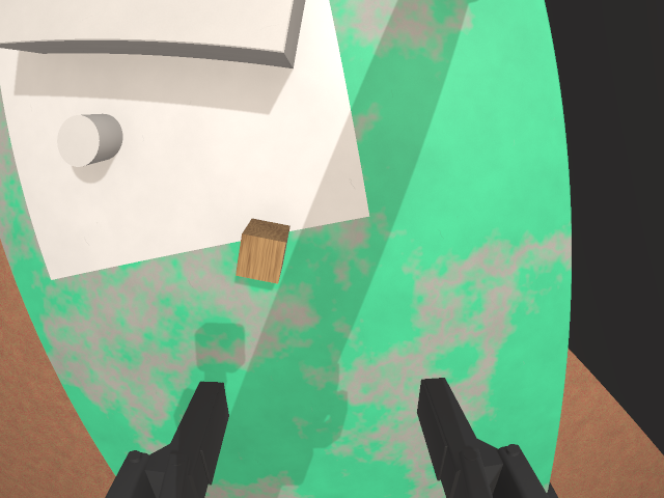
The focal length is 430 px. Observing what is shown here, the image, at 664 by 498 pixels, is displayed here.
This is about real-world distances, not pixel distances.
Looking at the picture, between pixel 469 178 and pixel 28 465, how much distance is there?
88.88 inches

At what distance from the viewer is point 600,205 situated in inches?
23.68

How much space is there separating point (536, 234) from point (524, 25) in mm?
186

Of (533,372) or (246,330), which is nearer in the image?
(246,330)

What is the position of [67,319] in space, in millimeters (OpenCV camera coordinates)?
(-267, 71, 372)

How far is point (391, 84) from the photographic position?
31.6 cm

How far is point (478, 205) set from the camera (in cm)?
34.7

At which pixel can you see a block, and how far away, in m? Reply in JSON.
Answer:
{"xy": [263, 250], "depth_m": 0.305}

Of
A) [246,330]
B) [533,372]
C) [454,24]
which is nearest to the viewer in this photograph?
[454,24]

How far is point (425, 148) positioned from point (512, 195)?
0.088m

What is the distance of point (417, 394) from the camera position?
405mm

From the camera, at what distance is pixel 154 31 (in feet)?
0.718

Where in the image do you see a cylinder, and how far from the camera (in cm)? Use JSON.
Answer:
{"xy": [89, 139], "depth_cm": 28.0}

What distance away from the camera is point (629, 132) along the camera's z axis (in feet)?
1.579

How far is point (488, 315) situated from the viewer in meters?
0.380

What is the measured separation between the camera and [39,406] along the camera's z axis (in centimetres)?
139.0

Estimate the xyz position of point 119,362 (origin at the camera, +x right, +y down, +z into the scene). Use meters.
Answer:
(-0.216, 0.116, 0.387)

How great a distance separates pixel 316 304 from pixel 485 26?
0.911 feet

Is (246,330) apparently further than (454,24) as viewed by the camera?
Yes
